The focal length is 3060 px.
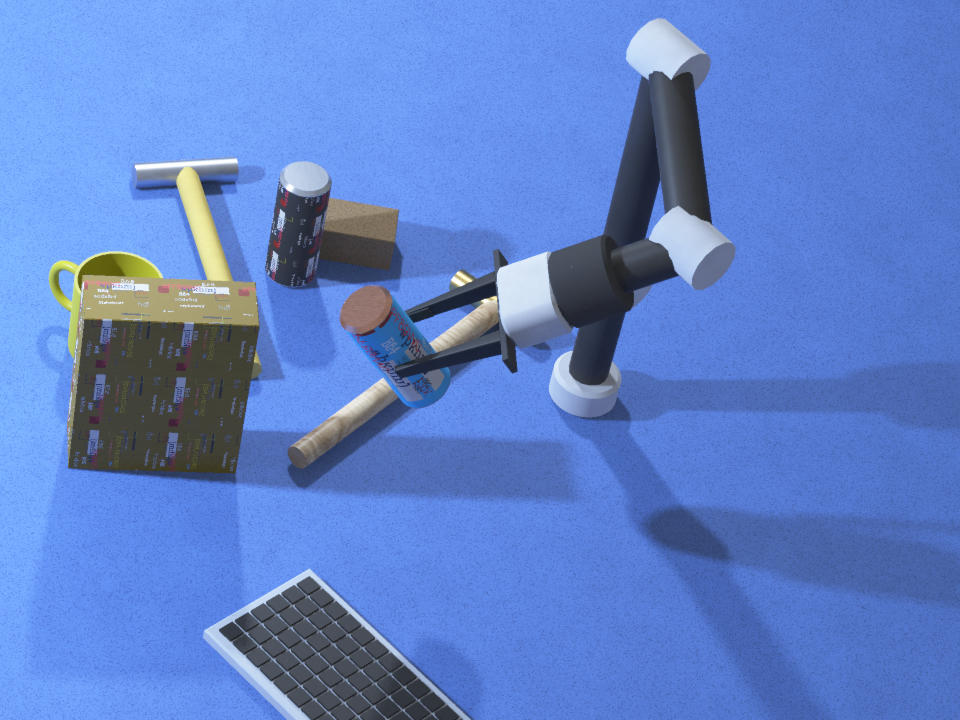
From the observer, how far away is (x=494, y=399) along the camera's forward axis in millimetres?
3090

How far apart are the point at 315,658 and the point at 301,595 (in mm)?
76

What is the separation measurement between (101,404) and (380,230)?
1.439ft

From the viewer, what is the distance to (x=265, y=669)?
2768mm

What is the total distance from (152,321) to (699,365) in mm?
650

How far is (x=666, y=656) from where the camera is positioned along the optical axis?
9.458 ft

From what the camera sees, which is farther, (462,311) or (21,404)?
(462,311)

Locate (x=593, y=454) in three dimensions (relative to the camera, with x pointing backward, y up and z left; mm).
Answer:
(-3058, -95, -114)

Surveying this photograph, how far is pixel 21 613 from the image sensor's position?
278.9 centimetres

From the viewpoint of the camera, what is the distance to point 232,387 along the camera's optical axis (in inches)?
113.07

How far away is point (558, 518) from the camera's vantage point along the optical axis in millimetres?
2987

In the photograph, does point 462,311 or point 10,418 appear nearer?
point 10,418

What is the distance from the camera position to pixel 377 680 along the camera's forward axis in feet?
9.132

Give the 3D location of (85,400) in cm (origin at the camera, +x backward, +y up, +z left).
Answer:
(-286.2, -3.8, 36.9)

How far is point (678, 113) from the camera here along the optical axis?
275.8cm

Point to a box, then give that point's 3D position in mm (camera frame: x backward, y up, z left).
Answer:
(161, 374), at (-2849, -14, 297)

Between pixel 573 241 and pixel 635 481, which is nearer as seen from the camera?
pixel 635 481

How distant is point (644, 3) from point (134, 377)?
101.6 centimetres
